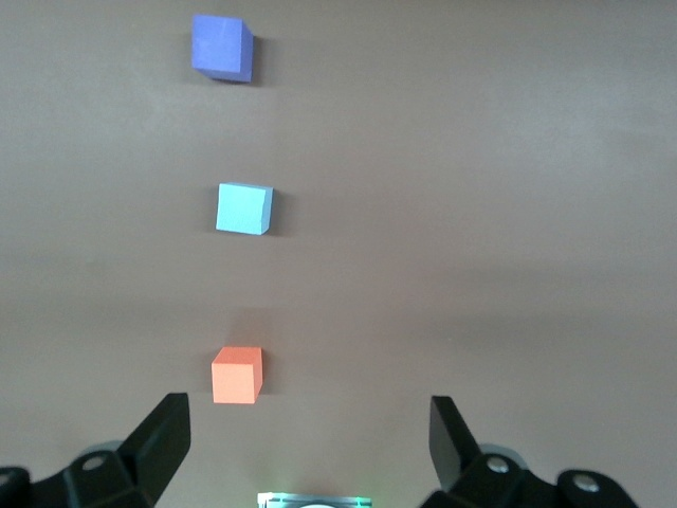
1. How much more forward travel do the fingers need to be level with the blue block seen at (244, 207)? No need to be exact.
Around 37 centimetres to go.
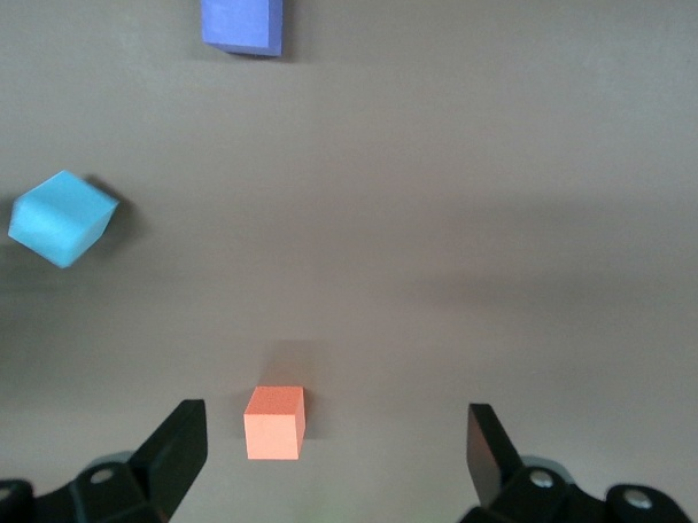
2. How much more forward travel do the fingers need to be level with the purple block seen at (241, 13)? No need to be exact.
Around 25 centimetres to go.
